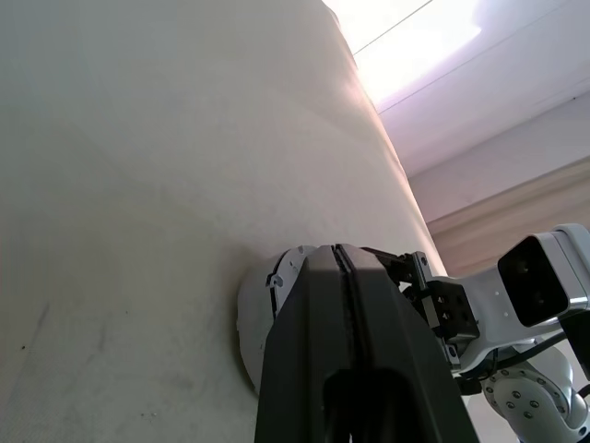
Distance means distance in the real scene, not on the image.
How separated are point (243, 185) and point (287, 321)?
0.203 m

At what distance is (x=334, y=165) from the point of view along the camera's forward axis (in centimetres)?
43.9

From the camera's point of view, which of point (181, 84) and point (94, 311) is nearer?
point (94, 311)

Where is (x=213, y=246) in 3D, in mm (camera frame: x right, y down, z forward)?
(-49, 14, 210)

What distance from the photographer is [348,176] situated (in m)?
0.464

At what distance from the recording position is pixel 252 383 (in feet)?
0.628

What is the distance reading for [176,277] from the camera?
0.180 meters

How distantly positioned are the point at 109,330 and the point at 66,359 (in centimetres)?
1.8

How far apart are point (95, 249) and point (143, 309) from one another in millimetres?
33

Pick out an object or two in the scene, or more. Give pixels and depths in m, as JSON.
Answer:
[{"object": "housing", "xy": [263, 314], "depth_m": 0.174}]

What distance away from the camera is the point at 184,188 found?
21.0 centimetres

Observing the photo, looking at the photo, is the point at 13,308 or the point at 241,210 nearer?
the point at 13,308

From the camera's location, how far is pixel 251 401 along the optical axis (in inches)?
7.29

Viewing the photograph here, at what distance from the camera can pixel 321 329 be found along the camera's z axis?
0.202ft

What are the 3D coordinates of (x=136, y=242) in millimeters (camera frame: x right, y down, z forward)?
(-76, 9, 169)

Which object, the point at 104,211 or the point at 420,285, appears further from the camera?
the point at 420,285

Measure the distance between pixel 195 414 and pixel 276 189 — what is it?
0.184 metres

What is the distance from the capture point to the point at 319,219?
34.4 centimetres
